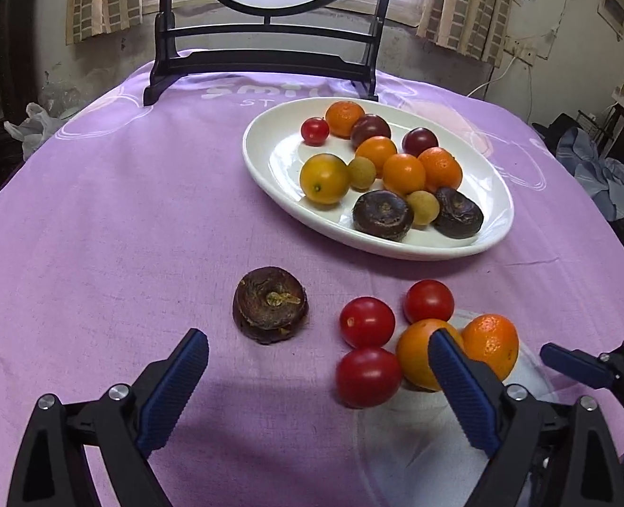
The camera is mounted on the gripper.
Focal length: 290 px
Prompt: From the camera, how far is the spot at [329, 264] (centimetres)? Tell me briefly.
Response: From the lens, the spot at [329, 264] is about 19.0 cm away.

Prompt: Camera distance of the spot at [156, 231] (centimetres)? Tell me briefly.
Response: The distance from the camera to the spot at [156, 231] is 18.9 cm.

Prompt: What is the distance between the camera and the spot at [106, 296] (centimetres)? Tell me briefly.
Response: In this image, the depth of the spot at [106, 296] is roughly 15.0 cm.

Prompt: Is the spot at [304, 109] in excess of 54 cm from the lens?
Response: no

